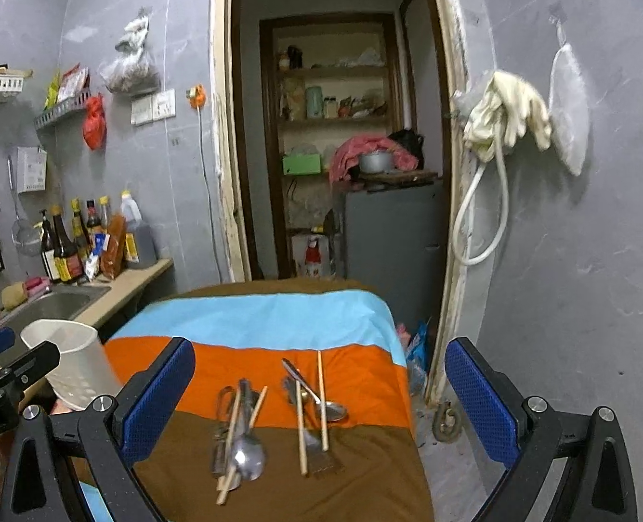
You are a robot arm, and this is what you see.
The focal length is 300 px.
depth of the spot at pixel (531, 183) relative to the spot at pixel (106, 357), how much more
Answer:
About 30.5 cm.
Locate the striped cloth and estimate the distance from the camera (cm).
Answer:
(267, 316), 53.6 cm
